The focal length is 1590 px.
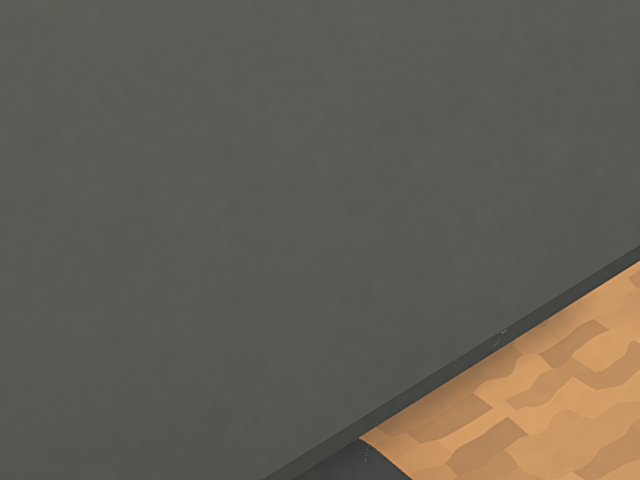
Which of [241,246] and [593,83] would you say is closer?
[241,246]

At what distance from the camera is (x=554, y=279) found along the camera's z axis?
646 millimetres

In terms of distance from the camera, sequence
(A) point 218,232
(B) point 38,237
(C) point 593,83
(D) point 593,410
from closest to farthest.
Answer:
(B) point 38,237
(A) point 218,232
(C) point 593,83
(D) point 593,410

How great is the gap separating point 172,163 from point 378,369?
0.535ft

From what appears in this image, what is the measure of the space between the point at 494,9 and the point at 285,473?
186mm

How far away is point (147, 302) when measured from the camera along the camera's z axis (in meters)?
0.481

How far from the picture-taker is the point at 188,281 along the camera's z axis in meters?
0.489

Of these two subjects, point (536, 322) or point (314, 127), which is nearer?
point (314, 127)

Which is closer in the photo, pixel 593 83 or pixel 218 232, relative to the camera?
pixel 218 232

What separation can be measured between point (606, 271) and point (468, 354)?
83 mm

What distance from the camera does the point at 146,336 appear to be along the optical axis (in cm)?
48.9

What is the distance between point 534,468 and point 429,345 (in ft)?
0.557

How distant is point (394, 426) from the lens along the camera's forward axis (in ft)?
2.523

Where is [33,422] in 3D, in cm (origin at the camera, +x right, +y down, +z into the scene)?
(-8.5, 5.4, 47.4)

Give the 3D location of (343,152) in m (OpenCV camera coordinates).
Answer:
(0.008, -0.028, 0.509)

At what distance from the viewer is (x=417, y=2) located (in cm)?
49.5

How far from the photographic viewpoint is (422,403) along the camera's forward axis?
2.563ft

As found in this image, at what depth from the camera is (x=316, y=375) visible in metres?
0.564

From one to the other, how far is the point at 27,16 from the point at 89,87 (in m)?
0.032

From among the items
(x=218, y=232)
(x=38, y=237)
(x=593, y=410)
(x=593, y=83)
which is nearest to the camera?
(x=38, y=237)

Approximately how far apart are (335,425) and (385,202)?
9.7 cm

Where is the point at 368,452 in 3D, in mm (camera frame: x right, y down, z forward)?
(23, 99, 742)

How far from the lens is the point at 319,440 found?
23.11 inches
